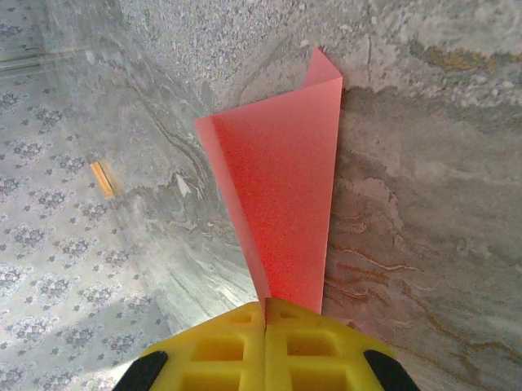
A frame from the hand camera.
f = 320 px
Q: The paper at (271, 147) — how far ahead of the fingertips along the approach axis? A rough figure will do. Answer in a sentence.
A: The paper is 0.03m ahead.
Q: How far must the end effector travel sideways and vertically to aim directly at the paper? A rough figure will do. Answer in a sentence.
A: Translate 0.00m to the right and 0.04m up.
